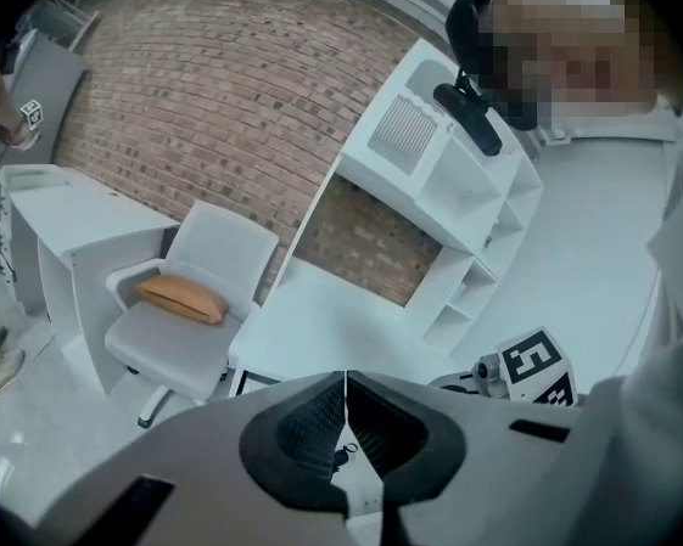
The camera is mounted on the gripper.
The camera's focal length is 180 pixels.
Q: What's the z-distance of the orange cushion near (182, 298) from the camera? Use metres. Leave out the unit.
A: 0.594
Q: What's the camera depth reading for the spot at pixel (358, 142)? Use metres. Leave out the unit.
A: 0.509
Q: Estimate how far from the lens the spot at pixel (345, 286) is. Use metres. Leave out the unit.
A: 0.903
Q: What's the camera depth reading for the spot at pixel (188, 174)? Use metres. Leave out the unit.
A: 0.686
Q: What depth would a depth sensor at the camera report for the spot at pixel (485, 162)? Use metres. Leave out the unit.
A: 0.812
